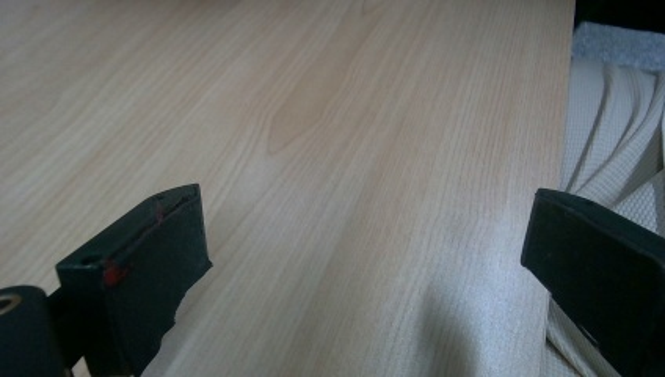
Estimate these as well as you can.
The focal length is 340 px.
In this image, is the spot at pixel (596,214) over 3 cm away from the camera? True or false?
True
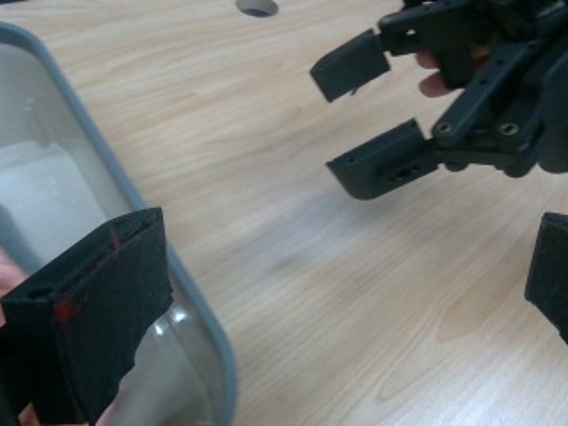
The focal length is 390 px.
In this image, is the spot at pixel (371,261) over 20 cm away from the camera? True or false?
True
